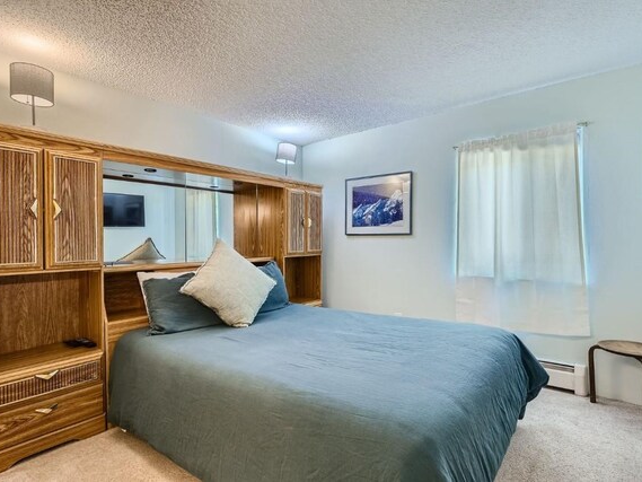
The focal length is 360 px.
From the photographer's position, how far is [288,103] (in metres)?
3.24

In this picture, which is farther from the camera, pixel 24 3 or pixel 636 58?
pixel 636 58

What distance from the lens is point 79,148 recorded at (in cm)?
219

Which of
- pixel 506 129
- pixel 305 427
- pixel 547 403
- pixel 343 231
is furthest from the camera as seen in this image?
pixel 343 231

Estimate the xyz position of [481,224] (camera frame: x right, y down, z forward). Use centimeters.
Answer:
(145, -15, 331)

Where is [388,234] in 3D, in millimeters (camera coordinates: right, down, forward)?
(731, -74, 3923)

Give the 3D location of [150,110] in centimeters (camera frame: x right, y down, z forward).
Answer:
(-149, -114, 308)

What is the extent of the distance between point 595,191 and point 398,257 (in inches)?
68.4

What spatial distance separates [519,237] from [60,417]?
11.7 feet

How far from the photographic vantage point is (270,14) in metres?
1.96

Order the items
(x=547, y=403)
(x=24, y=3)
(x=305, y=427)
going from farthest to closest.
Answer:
1. (x=547, y=403)
2. (x=24, y=3)
3. (x=305, y=427)

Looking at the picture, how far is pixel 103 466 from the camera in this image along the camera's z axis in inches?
76.2

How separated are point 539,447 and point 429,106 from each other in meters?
2.80

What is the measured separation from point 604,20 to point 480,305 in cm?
222

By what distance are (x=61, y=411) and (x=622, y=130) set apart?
168 inches

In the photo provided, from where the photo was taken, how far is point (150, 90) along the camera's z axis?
2.89 metres

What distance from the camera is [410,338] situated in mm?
2193

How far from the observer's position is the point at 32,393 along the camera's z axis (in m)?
1.97

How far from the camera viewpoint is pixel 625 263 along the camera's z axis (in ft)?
9.06

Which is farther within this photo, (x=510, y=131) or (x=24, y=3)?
(x=510, y=131)

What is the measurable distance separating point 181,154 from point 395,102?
80.1 inches

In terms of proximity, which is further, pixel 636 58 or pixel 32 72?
pixel 636 58

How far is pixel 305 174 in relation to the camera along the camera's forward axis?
4675 mm
